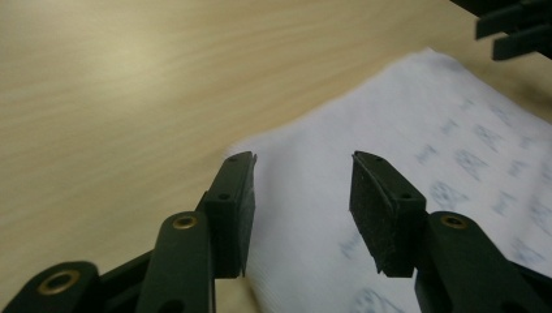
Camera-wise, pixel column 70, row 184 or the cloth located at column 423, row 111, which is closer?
pixel column 70, row 184

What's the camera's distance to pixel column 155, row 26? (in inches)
10 in

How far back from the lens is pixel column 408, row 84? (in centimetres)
29 cm

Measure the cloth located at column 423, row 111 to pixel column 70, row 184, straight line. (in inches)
11 in

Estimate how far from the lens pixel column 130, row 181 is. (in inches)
6 in

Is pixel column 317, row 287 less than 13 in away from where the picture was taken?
yes

